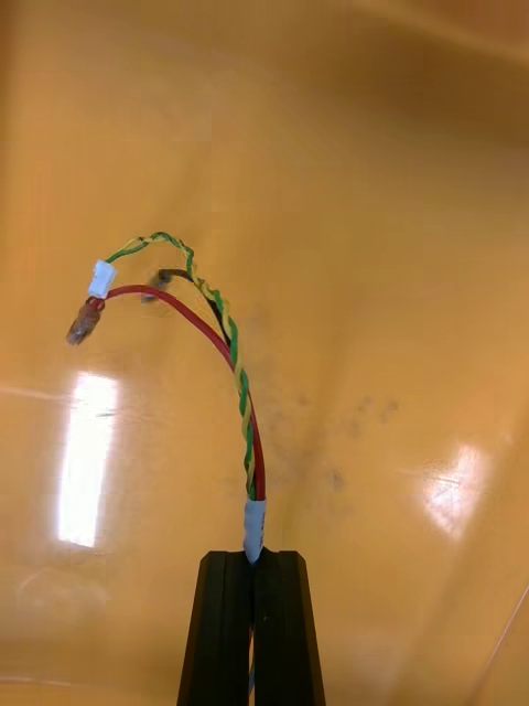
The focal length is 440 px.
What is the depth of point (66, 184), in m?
0.146
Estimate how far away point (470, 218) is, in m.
0.155
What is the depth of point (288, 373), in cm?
16.8
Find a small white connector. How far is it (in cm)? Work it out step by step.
Location: (104, 276)
Edge pixels: (93, 296), (108, 264)
Size in the image = sqrt((108 - 93)**2 + (296 - 264)**2) = 35 px
Actual size ~ 1.3 cm
Distance = focal length * actual size / size in the image = 440 * 1.3 / 35 = 16.3 cm
